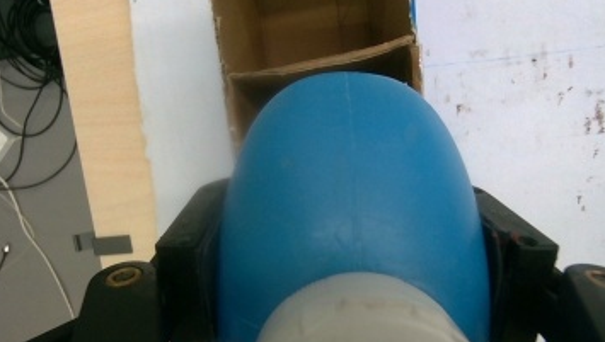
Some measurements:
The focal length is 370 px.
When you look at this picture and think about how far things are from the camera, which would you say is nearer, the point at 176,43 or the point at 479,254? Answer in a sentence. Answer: The point at 479,254 is closer to the camera.
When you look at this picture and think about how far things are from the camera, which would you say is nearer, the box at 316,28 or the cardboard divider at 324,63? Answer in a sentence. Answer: The cardboard divider is closer to the camera.
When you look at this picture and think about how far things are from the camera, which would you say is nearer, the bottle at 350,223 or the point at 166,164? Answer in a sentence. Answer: The bottle at 350,223 is closer to the camera.
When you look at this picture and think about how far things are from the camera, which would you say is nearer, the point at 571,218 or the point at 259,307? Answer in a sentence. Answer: The point at 259,307 is closer to the camera.
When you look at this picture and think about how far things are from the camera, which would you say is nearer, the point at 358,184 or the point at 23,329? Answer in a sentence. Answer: The point at 358,184 is closer to the camera.
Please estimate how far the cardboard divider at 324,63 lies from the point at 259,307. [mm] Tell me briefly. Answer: Approximately 144 mm.
